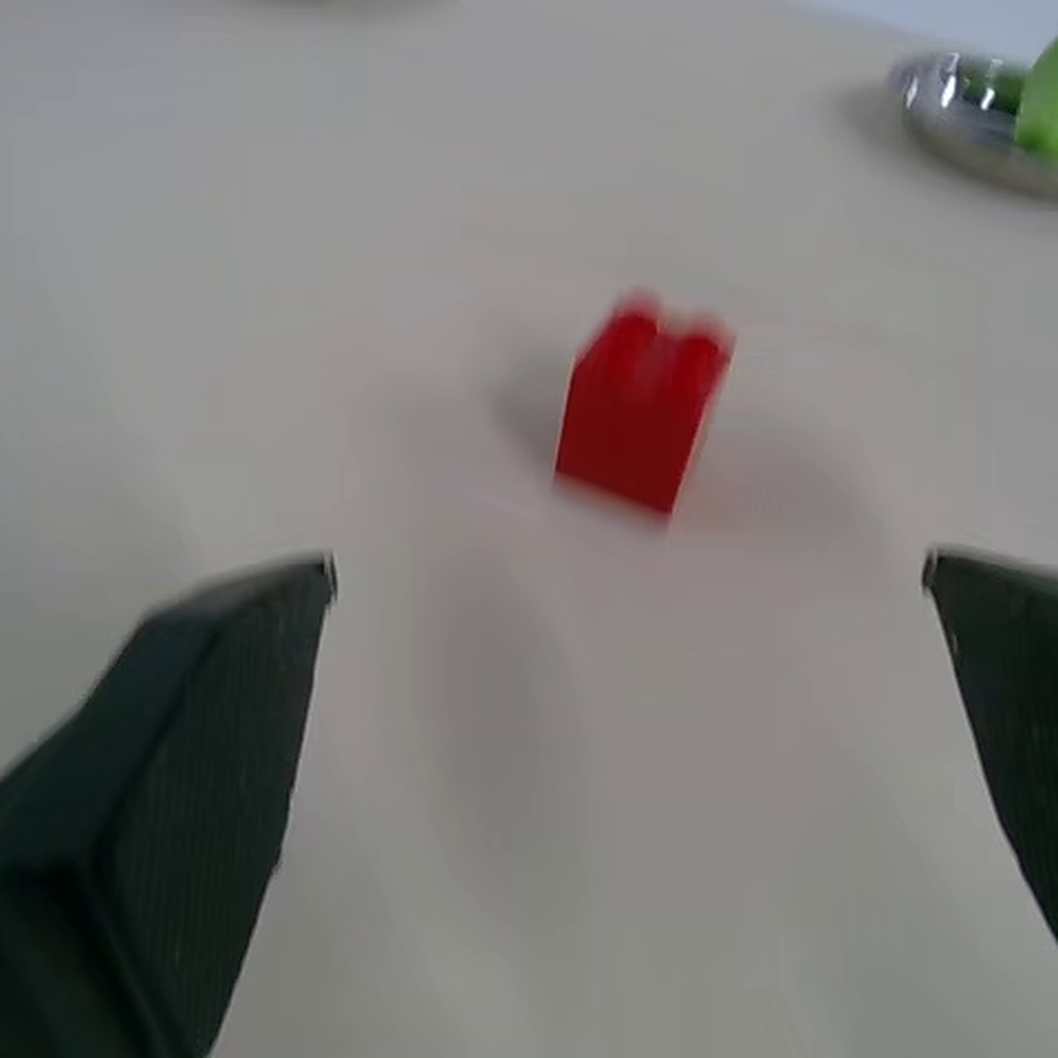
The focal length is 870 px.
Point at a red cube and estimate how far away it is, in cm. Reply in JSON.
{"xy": [649, 375], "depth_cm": 20.3}
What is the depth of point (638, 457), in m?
0.213
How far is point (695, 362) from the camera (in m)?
0.206
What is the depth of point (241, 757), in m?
0.076
